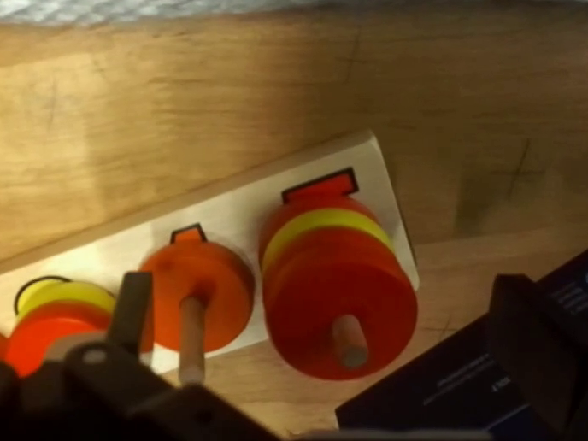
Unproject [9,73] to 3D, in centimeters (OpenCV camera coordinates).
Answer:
(-8.2, -4.3, 17.2)

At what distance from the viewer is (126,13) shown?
15.8 cm

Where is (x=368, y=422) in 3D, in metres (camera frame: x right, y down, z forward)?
(0.026, 0.072, 0.231)

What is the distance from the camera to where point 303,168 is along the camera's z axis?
19.0 centimetres

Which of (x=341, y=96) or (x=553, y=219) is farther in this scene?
(x=553, y=219)

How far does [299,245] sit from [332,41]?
0.06 m

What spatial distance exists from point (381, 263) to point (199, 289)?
0.06 m

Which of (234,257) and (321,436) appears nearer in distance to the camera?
(321,436)

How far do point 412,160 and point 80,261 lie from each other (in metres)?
0.11

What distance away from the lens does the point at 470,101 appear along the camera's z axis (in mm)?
195

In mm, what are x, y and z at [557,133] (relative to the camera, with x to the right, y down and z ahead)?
(79, -26, 203)

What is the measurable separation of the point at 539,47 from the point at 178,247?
0.12m

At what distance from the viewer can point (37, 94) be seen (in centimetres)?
17.6

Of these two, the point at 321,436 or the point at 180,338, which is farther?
the point at 180,338

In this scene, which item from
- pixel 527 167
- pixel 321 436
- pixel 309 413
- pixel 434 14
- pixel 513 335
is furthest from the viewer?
pixel 309 413

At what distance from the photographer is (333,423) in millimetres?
250

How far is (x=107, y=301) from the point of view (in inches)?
7.83

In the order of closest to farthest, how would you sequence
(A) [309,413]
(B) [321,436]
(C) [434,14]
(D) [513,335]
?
1. (B) [321,436]
2. (D) [513,335]
3. (C) [434,14]
4. (A) [309,413]

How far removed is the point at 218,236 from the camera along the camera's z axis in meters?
0.20

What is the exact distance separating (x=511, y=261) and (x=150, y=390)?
157 millimetres

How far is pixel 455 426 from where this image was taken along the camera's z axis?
8.21 inches

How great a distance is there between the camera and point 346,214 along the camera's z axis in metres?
0.18

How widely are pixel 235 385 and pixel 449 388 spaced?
0.245ft
